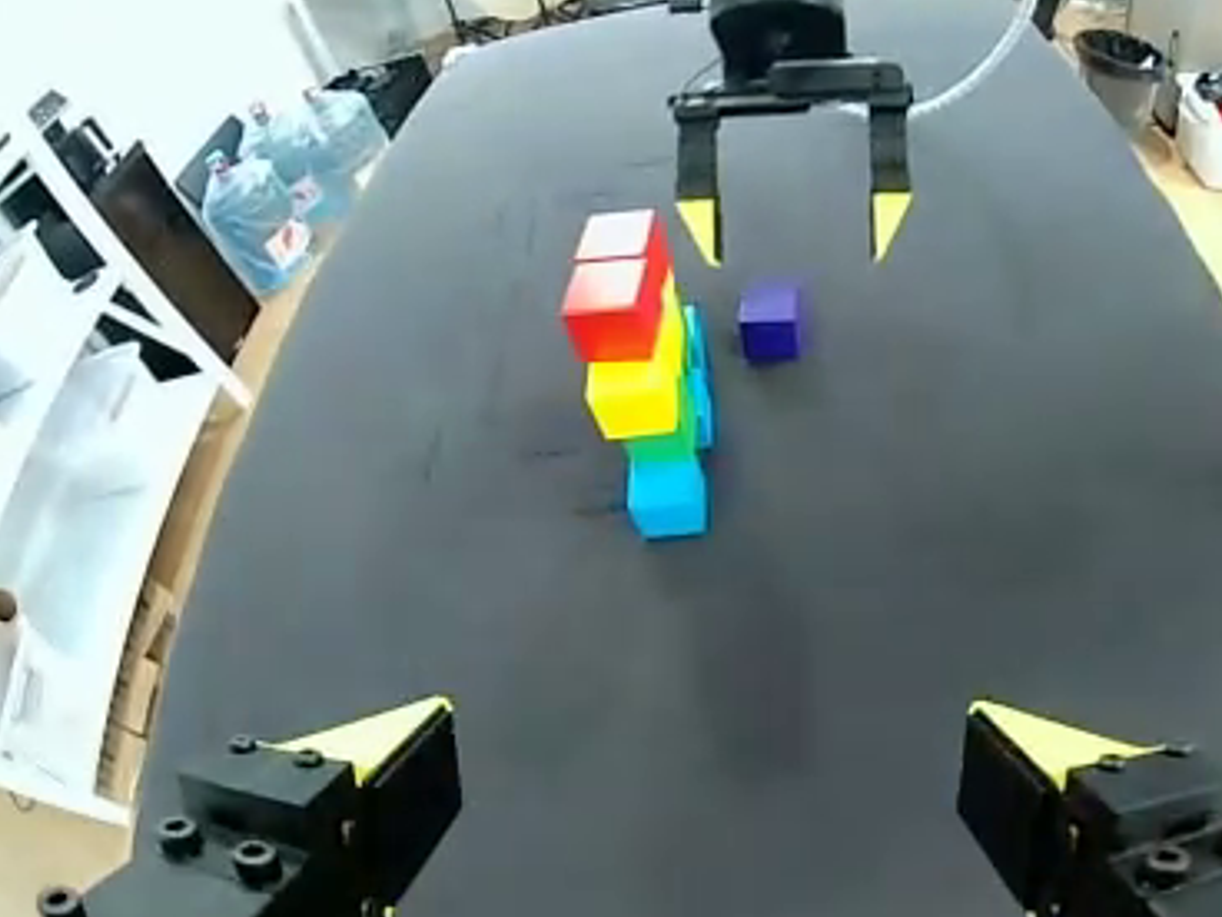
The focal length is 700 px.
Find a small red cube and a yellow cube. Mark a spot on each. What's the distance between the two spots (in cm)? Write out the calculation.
Small red cube: pixel (612, 300), depth ≈ 25.7 cm
Yellow cube: pixel (632, 393), depth ≈ 27.1 cm
Gap in the image plane ≈ 3.5 cm
Depth gap = 27.1 − 25.7 = 1.4 cm
Distance = √(gap in the image plane² + depth gap²) = √(3.5² + 1.4²) = 3.8 cm
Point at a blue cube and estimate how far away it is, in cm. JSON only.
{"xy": [669, 506], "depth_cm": 31.2}
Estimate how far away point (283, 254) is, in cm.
182.7
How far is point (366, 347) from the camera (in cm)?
45.7
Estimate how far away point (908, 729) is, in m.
0.265
